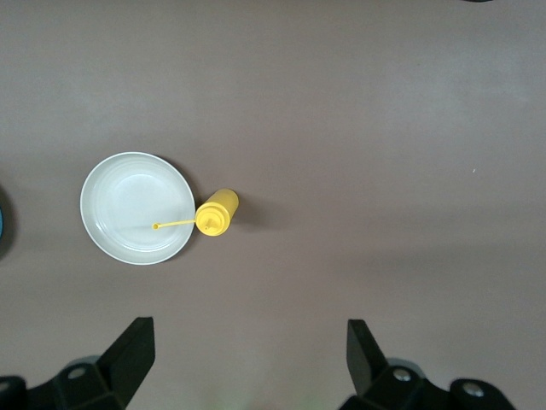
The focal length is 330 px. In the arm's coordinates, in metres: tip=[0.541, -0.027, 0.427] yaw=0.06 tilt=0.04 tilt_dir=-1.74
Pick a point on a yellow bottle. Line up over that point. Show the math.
Yellow bottle: at (215, 213)
Where the gripper would land: (268, 203)
Error right in the image ≈ -0.068 m
Error up in the image ≈ 0.008 m (measured parallel to the ground, though from here the point appears below the landing spot)
Image right, in the arm's axes = (cos(yaw), sin(yaw)) = (cos(0.06), sin(0.06)) = (0.998, 0.060)
Image up, in the arm's axes = (-sin(yaw), cos(yaw)) = (-0.060, 0.998)
Move = error right × image right + error up × image up = -0.068 × (0.998, 0.060) + 0.008 × (-0.060, 0.998) = (-0.068, 0.004) m
New position = tip + move = (0.541, -0.027) + (-0.068, 0.004) = (0.473, -0.023) m
Length of the move = √((-0.068)² + 0.004²) = 0.068 m
Already lined up (within 0.02 m)? 0.068 ≥ 0.02, so no
